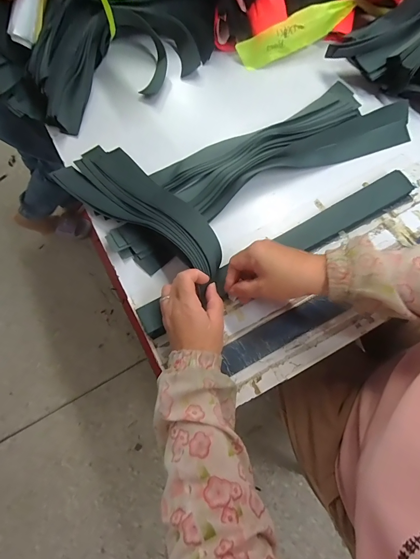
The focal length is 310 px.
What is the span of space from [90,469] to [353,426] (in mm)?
975

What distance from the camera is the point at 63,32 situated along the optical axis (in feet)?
1.643

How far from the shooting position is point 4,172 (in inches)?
55.83

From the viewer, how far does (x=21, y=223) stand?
120.7 cm

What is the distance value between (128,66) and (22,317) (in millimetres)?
1029

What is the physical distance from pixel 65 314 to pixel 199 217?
0.980m

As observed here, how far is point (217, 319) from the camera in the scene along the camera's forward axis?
1.238 feet

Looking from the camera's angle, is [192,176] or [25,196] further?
[25,196]

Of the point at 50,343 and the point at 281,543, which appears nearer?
the point at 281,543

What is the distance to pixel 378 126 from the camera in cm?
49.7

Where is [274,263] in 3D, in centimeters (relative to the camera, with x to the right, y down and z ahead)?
(7.3, -1.8, 34.6)

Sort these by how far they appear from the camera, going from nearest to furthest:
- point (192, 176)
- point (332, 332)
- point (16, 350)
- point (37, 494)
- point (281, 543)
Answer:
1. point (332, 332)
2. point (192, 176)
3. point (281, 543)
4. point (37, 494)
5. point (16, 350)

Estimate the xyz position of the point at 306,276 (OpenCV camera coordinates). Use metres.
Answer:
(0.106, -0.004, 0.337)

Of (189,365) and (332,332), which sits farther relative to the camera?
(332,332)

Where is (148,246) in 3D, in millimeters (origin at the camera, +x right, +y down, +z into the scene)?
(-93, -50, 464)

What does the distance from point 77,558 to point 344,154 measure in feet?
4.367

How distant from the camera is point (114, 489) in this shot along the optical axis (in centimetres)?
105.3

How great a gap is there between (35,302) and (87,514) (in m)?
0.773

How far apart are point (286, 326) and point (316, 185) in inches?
9.25

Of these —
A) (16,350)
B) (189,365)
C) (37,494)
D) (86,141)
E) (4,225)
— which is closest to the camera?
(189,365)

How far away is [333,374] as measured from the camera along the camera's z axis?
1.544ft

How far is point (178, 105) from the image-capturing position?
0.573m

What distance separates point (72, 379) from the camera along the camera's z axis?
1.130m
